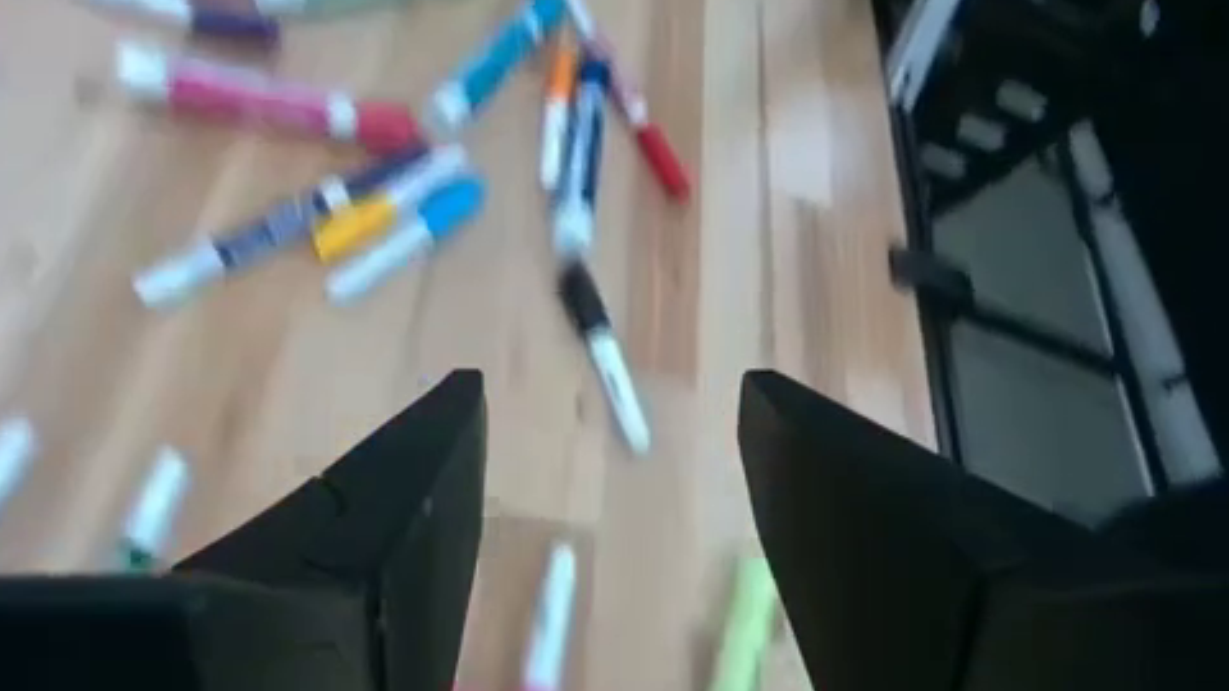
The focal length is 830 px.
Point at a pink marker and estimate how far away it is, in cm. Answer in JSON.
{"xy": [208, 90], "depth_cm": 33.9}
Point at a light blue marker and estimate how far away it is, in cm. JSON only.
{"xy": [464, 93], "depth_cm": 38.7}
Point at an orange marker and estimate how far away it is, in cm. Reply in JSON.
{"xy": [559, 85], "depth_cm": 42.1}
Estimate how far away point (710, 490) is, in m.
0.352
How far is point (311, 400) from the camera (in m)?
0.303
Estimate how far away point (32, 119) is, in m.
0.312
